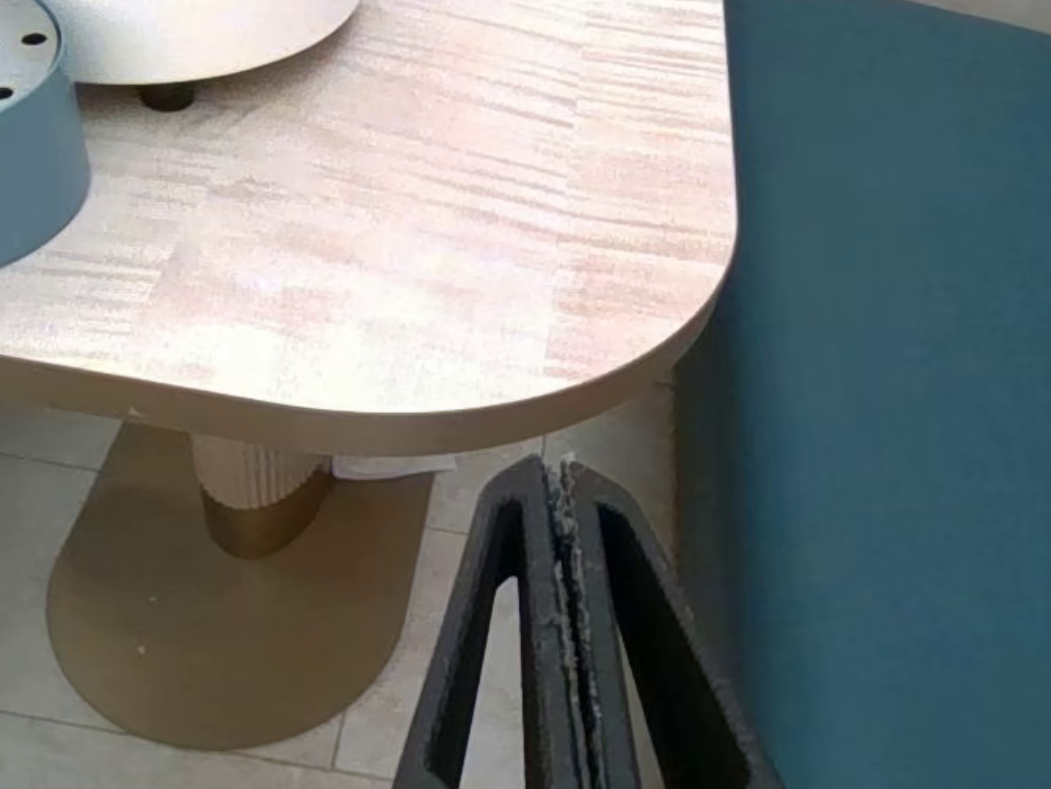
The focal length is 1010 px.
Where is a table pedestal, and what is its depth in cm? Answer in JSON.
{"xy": [236, 585], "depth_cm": 111.2}
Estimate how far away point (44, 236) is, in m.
0.339
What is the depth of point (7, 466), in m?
1.189
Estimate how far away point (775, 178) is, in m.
0.929
